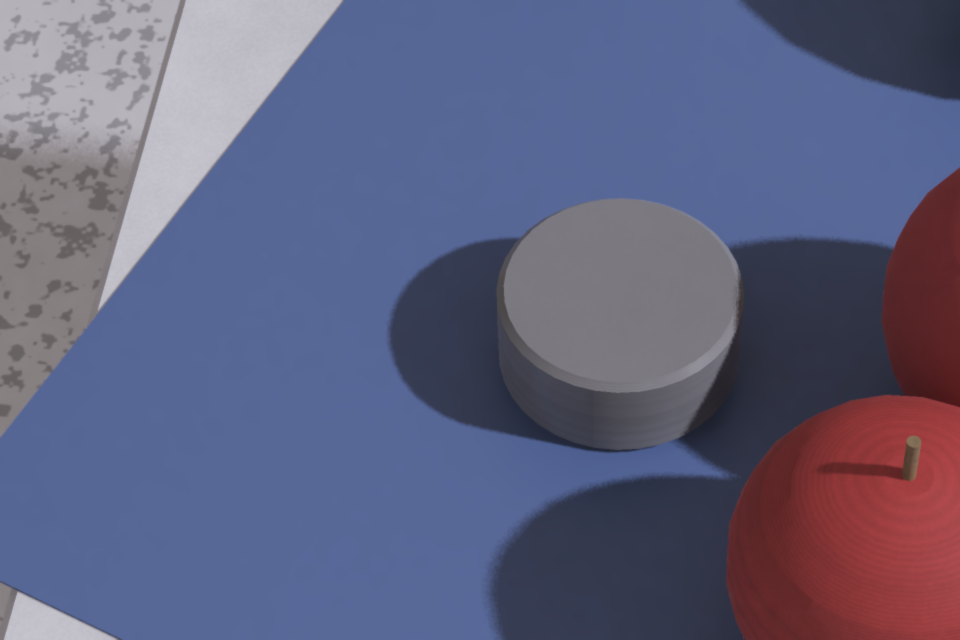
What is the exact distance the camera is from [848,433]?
52.3 cm

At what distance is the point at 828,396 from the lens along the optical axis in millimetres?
595

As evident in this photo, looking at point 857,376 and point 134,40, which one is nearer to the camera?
point 857,376

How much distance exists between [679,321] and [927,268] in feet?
0.182

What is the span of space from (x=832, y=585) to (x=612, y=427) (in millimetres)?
83

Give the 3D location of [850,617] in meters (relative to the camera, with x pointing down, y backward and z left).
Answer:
(0.052, -0.509, -0.064)

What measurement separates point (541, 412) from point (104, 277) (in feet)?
0.334

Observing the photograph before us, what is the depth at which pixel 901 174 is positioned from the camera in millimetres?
630

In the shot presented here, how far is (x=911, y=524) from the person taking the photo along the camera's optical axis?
0.509 m

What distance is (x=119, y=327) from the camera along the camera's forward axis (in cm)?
61.1

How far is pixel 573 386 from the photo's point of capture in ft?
1.879

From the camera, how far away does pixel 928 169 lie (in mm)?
631

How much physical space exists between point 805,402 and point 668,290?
0.038 metres

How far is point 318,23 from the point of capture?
66.3cm

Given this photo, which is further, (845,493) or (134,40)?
(134,40)

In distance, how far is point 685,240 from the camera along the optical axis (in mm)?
592

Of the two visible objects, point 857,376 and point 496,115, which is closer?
point 857,376

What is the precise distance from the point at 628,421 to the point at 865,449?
0.235ft

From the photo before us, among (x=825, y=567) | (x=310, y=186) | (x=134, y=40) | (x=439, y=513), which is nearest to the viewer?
(x=825, y=567)

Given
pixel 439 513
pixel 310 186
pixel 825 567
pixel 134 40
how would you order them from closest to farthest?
pixel 825 567 → pixel 439 513 → pixel 310 186 → pixel 134 40

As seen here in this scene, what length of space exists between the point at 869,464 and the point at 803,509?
0.046 ft

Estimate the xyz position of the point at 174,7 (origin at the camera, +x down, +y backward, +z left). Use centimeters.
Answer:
(-16.2, -151.8, 15.8)

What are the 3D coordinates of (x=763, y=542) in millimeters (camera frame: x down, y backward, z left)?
(39, -520, -50)
